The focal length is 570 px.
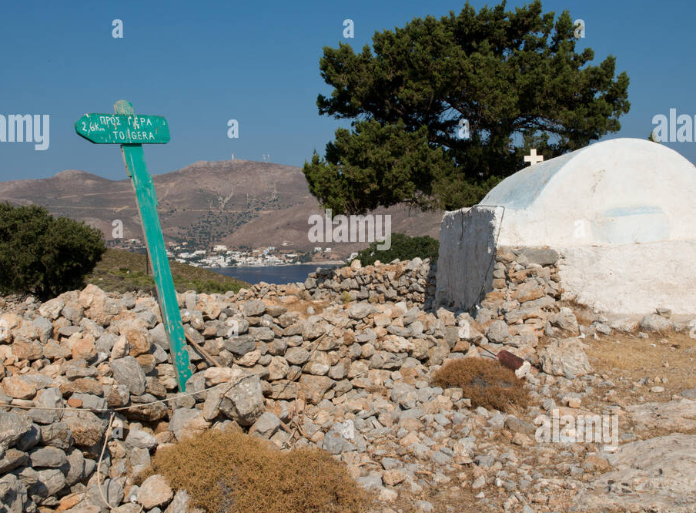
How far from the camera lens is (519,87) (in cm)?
1928

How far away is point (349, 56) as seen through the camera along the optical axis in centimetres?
2098

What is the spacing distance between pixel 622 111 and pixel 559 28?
3897mm

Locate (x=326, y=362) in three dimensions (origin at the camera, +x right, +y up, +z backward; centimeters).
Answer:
(-25, -126, -676)

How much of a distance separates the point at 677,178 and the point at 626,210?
1234mm

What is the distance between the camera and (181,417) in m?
5.29

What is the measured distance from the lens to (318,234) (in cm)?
1711

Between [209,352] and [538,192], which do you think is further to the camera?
[538,192]

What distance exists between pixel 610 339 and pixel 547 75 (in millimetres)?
13292

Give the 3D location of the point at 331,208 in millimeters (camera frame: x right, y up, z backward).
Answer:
(-555, 1610, -19185)

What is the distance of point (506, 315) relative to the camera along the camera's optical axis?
27.6 ft

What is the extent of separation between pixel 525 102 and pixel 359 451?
1691 centimetres

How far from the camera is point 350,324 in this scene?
7.90m

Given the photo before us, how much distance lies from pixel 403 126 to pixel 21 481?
1737 centimetres

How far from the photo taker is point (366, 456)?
525 cm

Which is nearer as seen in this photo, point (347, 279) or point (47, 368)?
point (47, 368)

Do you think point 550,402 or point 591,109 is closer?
point 550,402

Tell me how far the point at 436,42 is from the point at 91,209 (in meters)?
44.5

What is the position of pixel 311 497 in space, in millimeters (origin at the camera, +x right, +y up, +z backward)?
(-265, -1753, -4118)

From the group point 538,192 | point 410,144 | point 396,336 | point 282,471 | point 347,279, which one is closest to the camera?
point 282,471

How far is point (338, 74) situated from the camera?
21.2 m

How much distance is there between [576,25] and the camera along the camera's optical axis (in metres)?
20.8

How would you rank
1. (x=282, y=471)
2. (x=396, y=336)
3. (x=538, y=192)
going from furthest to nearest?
1. (x=538, y=192)
2. (x=396, y=336)
3. (x=282, y=471)
